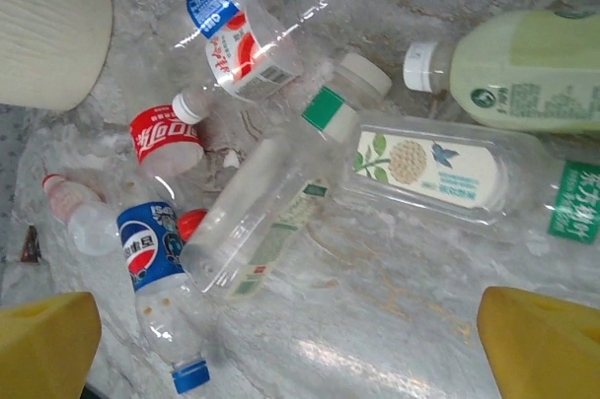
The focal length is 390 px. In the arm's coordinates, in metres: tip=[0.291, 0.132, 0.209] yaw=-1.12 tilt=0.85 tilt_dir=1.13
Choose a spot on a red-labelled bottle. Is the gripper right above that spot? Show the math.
Red-labelled bottle: at (163, 141)
Where the gripper would land: (463, 260)
Gap right in the image ≈ -0.236 m
Gap up in the image ≈ 0.105 m
Image right, in the arm's axes = (cos(yaw), sin(yaw)) = (cos(-1.12), sin(-1.12)) = (0.436, -0.900)
Image up, in the arm's axes = (-sin(yaw), cos(yaw)) = (0.900, 0.436)
Move = gap right × image right + gap up × image up = -0.236 × (0.436, -0.900) + 0.105 × (0.900, 0.436) = (-0.008, 0.258) m
Target = tip + move = (0.291, 0.132) + (-0.008, 0.258) = (0.283, 0.390) m
Distance to move = √((-0.008)² + 0.258²) = 0.258 m
Lined up (within 0.02 m)? 0.258 ≥ 0.02, so no
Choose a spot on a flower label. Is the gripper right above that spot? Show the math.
Flower label: at (432, 167)
Where the gripper would land: (463, 260)
Gap right in the image ≈ 0.001 m
Gap up in the image ≈ 0.052 m
Image right, in the arm's axes = (cos(yaw), sin(yaw)) = (cos(-1.12), sin(-1.12)) = (0.436, -0.900)
Image up, in the arm's axes = (-sin(yaw), cos(yaw)) = (0.900, 0.436)
Move = gap right × image right + gap up × image up = 0.001 × (0.436, -0.900) + 0.052 × (0.900, 0.436) = (0.047, 0.022) m
Target = tip + move = (0.291, 0.132) + (0.047, 0.022) = (0.338, 0.154) m
Distance to move = √(0.047² + 0.022²) = 0.052 m
Lined up (within 0.02 m)? 0.052 ≥ 0.02, so no
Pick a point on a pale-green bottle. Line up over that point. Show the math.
Pale-green bottle: at (521, 64)
Where the gripper would land: (463, 260)
Gap right in the image ≈ 0.049 m
Gap up in the image ≈ 0.096 m
Image right, in the arm's axes = (cos(yaw), sin(yaw)) = (cos(-1.12), sin(-1.12)) = (0.436, -0.900)
Image up, in the arm's axes = (-sin(yaw), cos(yaw)) = (0.900, 0.436)
Move = gap right × image right + gap up × image up = 0.049 × (0.436, -0.900) + 0.096 × (0.900, 0.436) = (0.108, -0.002) m
Target = tip + move = (0.291, 0.132) + (0.108, -0.002) = (0.399, 0.130) m
Distance to move = √(0.108² + (-0.002)²) = 0.108 m
Lined up already (within 0.02 m)? 0.108 ≥ 0.02, so no
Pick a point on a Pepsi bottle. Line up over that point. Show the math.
Pepsi bottle: at (151, 251)
Where the gripper would land: (463, 260)
Gap right in the image ≈ -0.256 m
Gap up in the image ≈ 0.005 m
Image right, in the arm's axes = (cos(yaw), sin(yaw)) = (cos(-1.12), sin(-1.12)) = (0.436, -0.900)
Image up, in the arm's axes = (-sin(yaw), cos(yaw)) = (0.900, 0.436)
Move = gap right × image right + gap up × image up = -0.256 × (0.436, -0.900) + 0.005 × (0.900, 0.436) = (-0.107, 0.233) m
Target = tip + move = (0.291, 0.132) + (-0.107, 0.233) = (0.184, 0.365) m
Distance to move = √((-0.107)² + 0.233²) = 0.256 m
Lined up already (within 0.02 m)? 0.256 ≥ 0.02, so no
